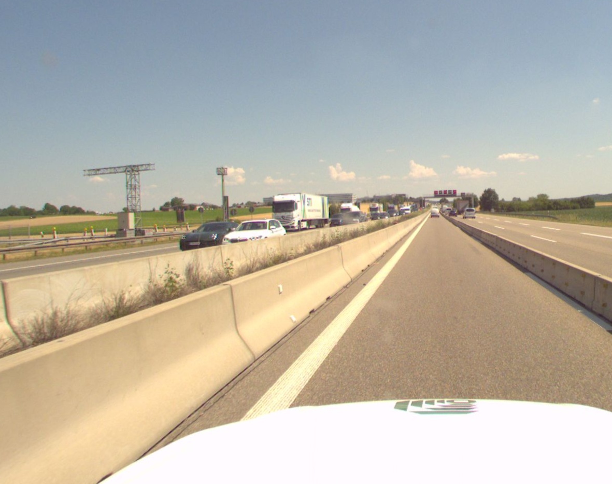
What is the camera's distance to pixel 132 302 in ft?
28.4

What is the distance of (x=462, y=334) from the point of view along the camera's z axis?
239 inches

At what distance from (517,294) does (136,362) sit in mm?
6724

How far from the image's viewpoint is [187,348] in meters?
4.57

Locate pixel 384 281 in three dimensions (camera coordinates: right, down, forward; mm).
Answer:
(1768, 857, 10957)

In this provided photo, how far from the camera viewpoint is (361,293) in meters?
9.51

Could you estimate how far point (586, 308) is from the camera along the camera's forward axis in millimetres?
7015

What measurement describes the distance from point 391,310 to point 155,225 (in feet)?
161

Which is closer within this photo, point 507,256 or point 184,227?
point 507,256

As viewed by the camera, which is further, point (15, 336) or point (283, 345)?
point (15, 336)

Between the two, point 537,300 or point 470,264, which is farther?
point 470,264

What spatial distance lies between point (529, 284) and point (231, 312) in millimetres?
6715

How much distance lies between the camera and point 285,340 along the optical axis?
640 cm

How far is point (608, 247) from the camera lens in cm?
1768

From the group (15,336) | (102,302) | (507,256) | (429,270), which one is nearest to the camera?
(15,336)

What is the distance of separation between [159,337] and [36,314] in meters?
3.89

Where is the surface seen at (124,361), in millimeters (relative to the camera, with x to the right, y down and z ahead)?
(-1127, 766, 3780)

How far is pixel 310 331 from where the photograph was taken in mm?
6671

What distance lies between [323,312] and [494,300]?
286 centimetres

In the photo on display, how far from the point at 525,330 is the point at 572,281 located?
289cm

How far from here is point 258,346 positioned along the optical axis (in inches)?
223

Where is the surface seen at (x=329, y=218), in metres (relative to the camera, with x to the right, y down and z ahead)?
(3.65, -3.10, 68.59)

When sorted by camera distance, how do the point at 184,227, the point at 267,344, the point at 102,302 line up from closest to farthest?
the point at 267,344 → the point at 102,302 → the point at 184,227
